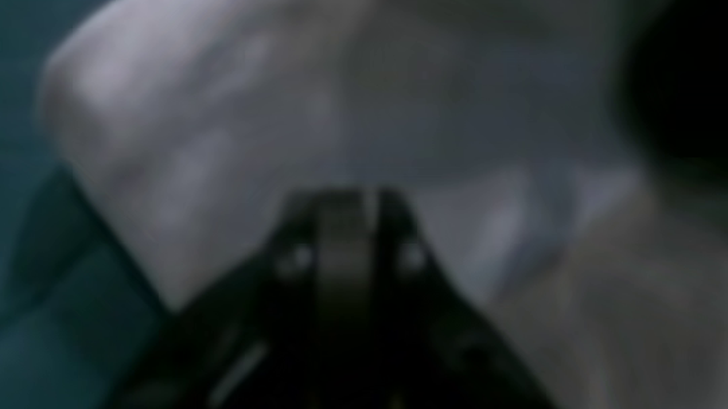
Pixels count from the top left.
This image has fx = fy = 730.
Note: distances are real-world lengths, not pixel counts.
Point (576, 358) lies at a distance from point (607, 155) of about 5.5 cm.
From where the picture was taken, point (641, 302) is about 18.0 cm away.
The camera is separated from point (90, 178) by 18.7 cm.
